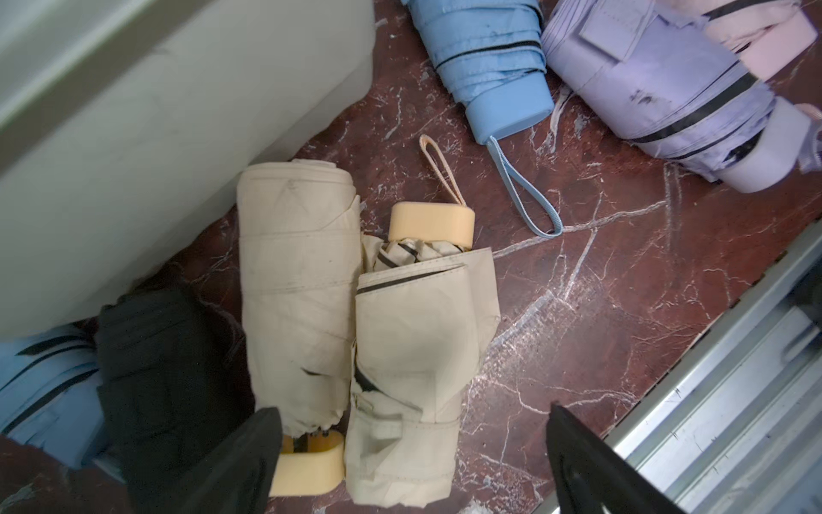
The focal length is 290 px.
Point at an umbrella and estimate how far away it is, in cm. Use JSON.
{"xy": [426, 286], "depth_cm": 15.3}
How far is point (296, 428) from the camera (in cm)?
16.4
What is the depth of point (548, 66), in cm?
18.7
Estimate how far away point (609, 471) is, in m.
0.066
